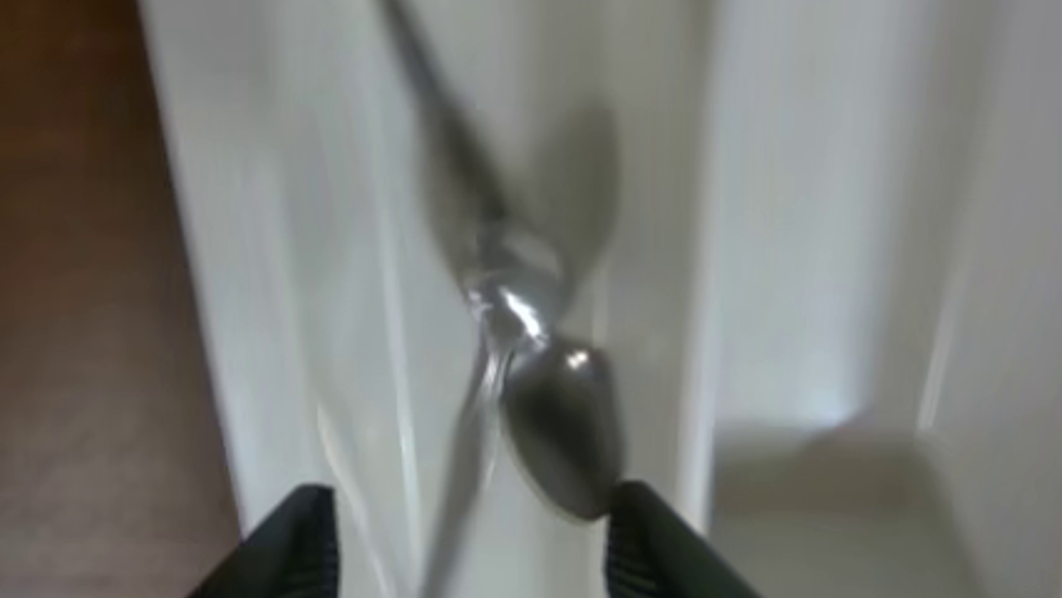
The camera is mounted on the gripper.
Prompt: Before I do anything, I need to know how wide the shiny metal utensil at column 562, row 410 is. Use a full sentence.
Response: The shiny metal utensil at column 562, row 410 has a width of 1.2 inches.

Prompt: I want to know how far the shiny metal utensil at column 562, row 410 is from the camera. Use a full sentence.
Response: The shiny metal utensil at column 562, row 410 appears at a camera distance of 8.2 inches.

